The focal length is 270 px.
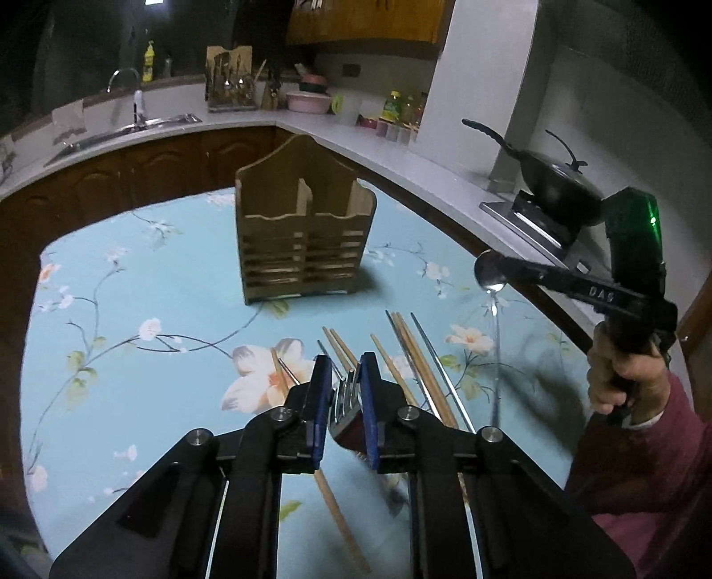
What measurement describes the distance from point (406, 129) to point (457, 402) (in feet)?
3.458

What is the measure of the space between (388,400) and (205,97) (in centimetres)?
165.4

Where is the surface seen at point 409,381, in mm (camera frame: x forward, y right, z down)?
(278, 71, 95)

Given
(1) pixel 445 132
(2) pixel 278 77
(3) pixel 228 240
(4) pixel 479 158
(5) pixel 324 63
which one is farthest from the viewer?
(5) pixel 324 63

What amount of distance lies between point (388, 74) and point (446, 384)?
4.966 ft

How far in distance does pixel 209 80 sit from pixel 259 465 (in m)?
1.649

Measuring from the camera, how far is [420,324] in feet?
1.128

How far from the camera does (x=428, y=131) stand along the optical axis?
84.9 centimetres

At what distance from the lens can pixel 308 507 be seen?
16.9cm

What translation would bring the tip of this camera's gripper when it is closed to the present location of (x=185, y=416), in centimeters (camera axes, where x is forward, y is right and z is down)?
(7.0, -14.2, 7.7)

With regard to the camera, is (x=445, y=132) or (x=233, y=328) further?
(x=445, y=132)

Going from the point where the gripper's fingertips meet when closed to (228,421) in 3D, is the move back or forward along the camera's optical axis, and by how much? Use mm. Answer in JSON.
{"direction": "forward", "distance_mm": 80}

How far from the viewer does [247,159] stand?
1.142 metres

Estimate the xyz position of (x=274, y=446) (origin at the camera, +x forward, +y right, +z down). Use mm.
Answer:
(63, -18, 41)

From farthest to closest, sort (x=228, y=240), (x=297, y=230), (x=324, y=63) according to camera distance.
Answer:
(x=324, y=63) > (x=228, y=240) > (x=297, y=230)

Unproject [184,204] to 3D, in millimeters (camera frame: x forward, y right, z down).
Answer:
(459, -314, -174)

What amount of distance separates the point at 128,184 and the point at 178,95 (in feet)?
2.281

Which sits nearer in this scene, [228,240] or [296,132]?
[228,240]

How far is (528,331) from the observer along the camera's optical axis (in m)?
0.376

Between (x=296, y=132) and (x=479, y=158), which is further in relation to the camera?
(x=296, y=132)

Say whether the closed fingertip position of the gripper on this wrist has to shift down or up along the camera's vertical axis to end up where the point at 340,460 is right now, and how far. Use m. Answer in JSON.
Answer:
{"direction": "down", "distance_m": 0.110}

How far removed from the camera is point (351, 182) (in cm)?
31.6

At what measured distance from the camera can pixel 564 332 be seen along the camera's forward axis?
40.5 centimetres

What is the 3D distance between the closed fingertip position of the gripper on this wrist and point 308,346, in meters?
0.164

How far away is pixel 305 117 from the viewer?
1217mm

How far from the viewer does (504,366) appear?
0.313 m

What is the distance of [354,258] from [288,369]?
0.149 metres
